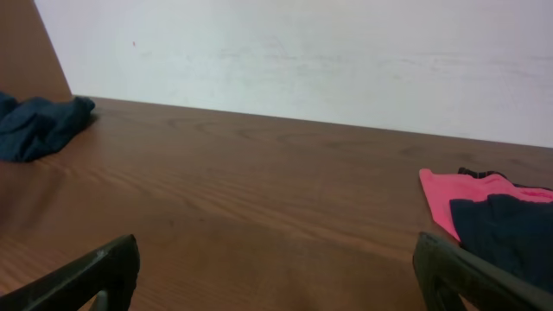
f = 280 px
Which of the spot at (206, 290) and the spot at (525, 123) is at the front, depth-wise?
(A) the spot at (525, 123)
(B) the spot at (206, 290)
(B) the spot at (206, 290)
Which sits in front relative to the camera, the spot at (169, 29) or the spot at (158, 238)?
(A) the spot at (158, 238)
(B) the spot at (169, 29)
(A) the spot at (158, 238)
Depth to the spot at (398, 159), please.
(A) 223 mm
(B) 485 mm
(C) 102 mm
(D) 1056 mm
(B) 485 mm
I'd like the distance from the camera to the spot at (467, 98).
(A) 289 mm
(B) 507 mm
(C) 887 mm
(B) 507 mm
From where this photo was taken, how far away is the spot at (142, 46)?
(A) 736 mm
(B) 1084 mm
(A) 736 mm
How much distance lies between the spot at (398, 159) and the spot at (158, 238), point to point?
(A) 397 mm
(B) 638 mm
(A) 397 mm
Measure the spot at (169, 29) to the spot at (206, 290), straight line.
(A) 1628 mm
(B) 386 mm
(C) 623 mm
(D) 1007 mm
(C) 623 mm
